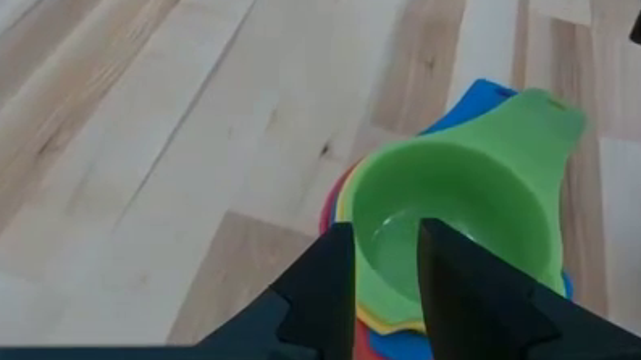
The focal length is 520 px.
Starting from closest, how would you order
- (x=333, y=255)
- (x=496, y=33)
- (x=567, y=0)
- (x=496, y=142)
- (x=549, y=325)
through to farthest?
(x=549, y=325), (x=333, y=255), (x=496, y=142), (x=496, y=33), (x=567, y=0)

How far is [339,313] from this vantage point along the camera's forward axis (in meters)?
0.074

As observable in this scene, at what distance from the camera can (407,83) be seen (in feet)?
0.988

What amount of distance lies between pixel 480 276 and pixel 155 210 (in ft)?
0.630

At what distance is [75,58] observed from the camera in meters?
0.293

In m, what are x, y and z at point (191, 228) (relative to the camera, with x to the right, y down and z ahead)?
(-0.058, 0.021, 0.238)

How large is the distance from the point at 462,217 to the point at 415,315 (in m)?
0.061

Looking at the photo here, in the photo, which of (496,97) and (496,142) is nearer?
(496,142)

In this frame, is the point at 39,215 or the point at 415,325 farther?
the point at 39,215

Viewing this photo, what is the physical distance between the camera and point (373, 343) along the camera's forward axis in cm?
16.0

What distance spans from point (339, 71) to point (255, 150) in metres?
0.075

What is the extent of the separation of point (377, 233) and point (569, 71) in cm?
19.9

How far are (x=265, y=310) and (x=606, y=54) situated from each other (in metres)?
0.340

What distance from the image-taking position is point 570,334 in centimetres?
6.0

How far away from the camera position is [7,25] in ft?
0.997

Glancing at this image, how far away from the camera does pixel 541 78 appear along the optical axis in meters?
0.312

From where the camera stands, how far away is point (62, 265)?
224 millimetres

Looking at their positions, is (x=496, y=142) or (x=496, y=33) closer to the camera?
(x=496, y=142)

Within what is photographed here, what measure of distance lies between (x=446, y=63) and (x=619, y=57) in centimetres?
12.0

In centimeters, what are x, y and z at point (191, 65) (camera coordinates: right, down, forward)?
(-7.3, -6.5, 29.6)

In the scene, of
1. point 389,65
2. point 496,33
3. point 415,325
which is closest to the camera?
point 415,325

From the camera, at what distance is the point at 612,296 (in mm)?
233

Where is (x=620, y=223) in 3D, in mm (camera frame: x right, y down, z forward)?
(149, 22, 256)
